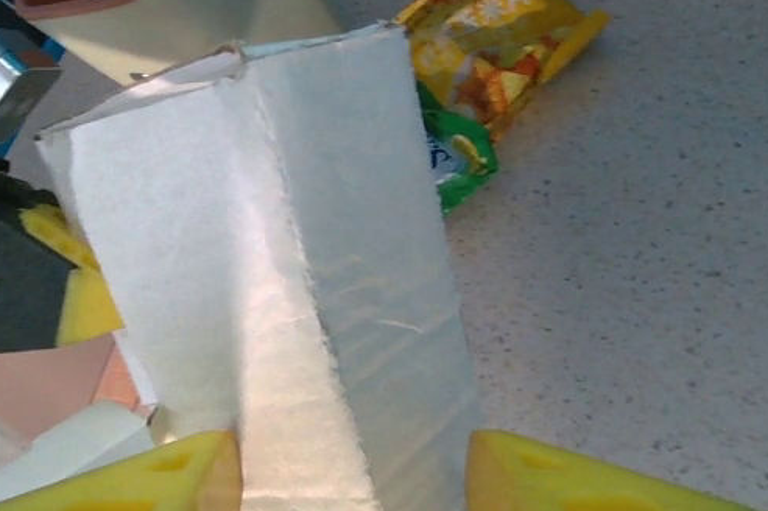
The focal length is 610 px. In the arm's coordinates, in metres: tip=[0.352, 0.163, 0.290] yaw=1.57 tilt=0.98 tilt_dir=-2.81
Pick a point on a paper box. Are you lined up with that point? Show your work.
Paper box: pixel (257, 212)
Going straight down, the gripper lands at: (351, 461)
Offset right in the picture: about 0.001 m
Offset up in the picture: about 0.029 m
Picture right, in the arm's axes = (cos(yaw), sin(yaw)) = (cos(1.57), sin(1.57)) = (0.001, 1.000)
Picture up, in the arm's axes = (-sin(yaw), cos(yaw)) = (-1.000, 0.001)
Move = offset right * picture right + offset up * picture up = 0.001 * (0.001, 1.000) + 0.029 * (-1.000, 0.001) = (-0.029, 0.001) m
Goal = tip + move = (0.352, 0.163) + (-0.029, 0.001) = (0.323, 0.164) m
Distance to move = sqrt((-0.029)^2 + 0.001^2) = 0.029 m
Lined up (within 0.02 m)? 0.029 >= 0.02, so no
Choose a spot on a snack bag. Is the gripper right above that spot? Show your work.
Snack bag: pixel (493, 33)
Going straight down, the gripper lands at: (351, 461)
Offset right in the picture: about -0.003 m
Offset up in the picture: about 0.289 m
Picture right, in the arm's axes = (cos(yaw), sin(yaw)) = (cos(1.57), sin(1.57)) = (0.001, 1.000)
Picture up, in the arm's axes = (-sin(yaw), cos(yaw)) = (-1.000, 0.001)
Move = offset right * picture right + offset up * picture up = -0.003 * (0.001, 1.000) + 0.289 * (-1.000, 0.001) = (-0.289, -0.003) m
Goal = tip + move = (0.352, 0.163) + (-0.289, -0.003) = (0.063, 0.160) m
Distance to move = sqrt((-0.289)^2 + (-0.003)^2) = 0.289 m
Lined up (within 0.02 m)? 0.289 >= 0.02, so no
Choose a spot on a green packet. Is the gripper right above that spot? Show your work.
Green packet: pixel (461, 155)
Going straight down, the gripper lands at: (351, 461)
Offset right in the picture: about -0.034 m (measured parallel to the ground, though from here the point appears right of the landing spot)
Offset up in the picture: about 0.206 m
Picture right, in the arm's axes = (cos(yaw), sin(yaw)) = (cos(1.57), sin(1.57)) = (0.001, 1.000)
Picture up, in the arm's axes = (-sin(yaw), cos(yaw)) = (-1.000, 0.001)
Move = offset right * picture right + offset up * picture up = -0.034 * (0.001, 1.000) + 0.206 * (-1.000, 0.001) = (-0.206, -0.034) m
Goal = tip + move = (0.352, 0.163) + (-0.206, -0.034) = (0.146, 0.129) m
Distance to move = sqrt((-0.206)^2 + (-0.034)^2) = 0.209 m
Lined up (within 0.02 m)? 0.209 >= 0.02, so no
